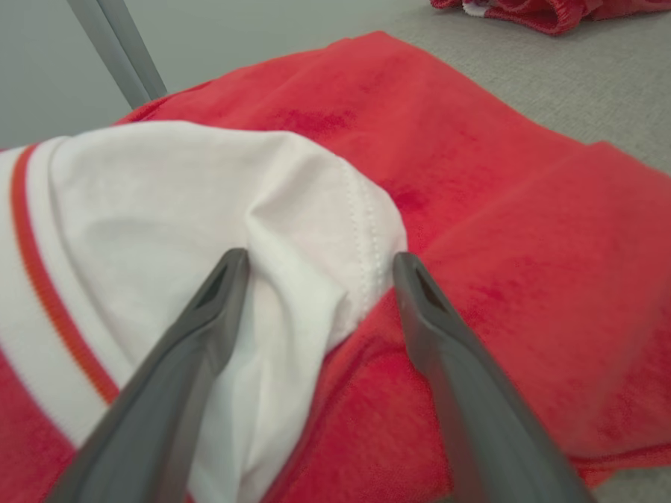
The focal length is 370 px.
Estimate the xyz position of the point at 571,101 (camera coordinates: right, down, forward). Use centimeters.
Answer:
(12.4, -7.9, 19.5)

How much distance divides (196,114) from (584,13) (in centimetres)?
25.5

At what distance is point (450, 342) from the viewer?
0.253ft

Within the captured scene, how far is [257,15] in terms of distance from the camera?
1.910ft

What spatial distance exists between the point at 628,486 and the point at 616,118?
16.7cm

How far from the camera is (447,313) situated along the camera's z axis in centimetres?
8.3

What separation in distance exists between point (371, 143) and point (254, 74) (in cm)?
7.0

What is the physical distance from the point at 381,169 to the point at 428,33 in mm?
206

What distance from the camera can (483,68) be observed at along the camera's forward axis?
0.746 ft

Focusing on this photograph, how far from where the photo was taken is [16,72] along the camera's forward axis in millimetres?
399

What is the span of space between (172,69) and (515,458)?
0.638 m

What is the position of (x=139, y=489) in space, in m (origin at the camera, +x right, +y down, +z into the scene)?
(-0.029, 0.036, 0.052)

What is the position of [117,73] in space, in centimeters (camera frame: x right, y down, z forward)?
(-30.7, -25.2, 48.1)

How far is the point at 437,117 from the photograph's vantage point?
0.457 ft

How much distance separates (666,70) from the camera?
21.0 centimetres

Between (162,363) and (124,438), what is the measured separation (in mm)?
15

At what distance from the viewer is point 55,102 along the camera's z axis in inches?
17.51

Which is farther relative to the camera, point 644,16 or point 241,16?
point 241,16

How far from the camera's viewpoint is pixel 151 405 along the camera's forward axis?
0.062 meters

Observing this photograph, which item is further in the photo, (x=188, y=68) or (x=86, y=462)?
(x=188, y=68)

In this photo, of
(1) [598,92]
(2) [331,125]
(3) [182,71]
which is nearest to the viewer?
(2) [331,125]

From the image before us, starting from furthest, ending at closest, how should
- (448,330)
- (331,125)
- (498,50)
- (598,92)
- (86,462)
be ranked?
1. (498,50)
2. (598,92)
3. (331,125)
4. (448,330)
5. (86,462)

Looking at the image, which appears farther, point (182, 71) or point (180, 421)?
point (182, 71)
